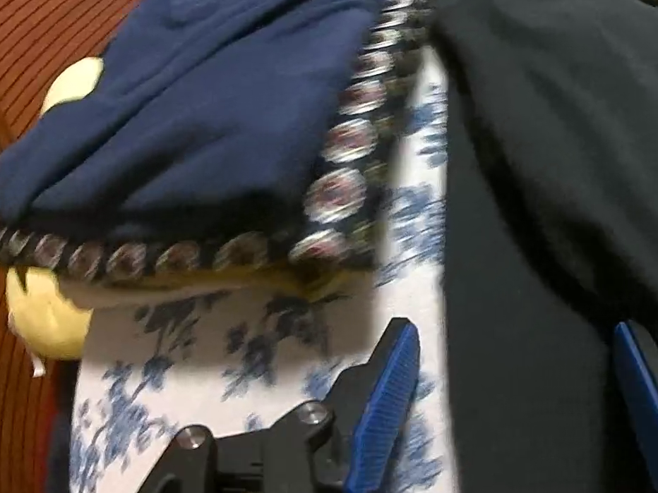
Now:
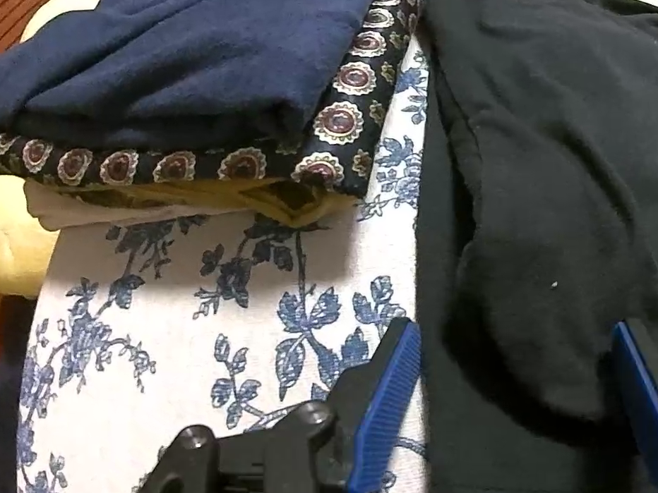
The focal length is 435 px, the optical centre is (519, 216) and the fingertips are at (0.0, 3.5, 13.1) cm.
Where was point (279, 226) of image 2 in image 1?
[297, 300]
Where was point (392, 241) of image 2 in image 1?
[417, 306]
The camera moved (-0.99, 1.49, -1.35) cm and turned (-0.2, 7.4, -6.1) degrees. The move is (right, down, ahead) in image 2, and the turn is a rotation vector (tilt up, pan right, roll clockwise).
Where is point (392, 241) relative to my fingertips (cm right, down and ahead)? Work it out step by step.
Match in image 1: (417, 306)
Lens distortion: small
With the camera's turn undone = (417, 306) rotated by (0.2, -7.4, 6.1) degrees = (346, 293)
Shift in y = 293 - 241 = 52 px
Pixels from centre = 293 - 216 = 77 px
Depth = (focal length * move down - pixels from centre * move ahead) / shift = (435 * 1.49 - 77 * (-1.35)) / 52 = (648.15 - (-103.95)) / 52 = 752.1 / 52 = 14.5 cm
Right of the camera ≈ -4.4 cm
Down from the camera ≈ 0.9 cm
Offset = (right, down, depth) - fingertips = (-4.4, 0.9, 14.5) - (0.0, 3.5, 13.1) = (-4.4, -2.6, 1.4) cm
Between the fingers? no
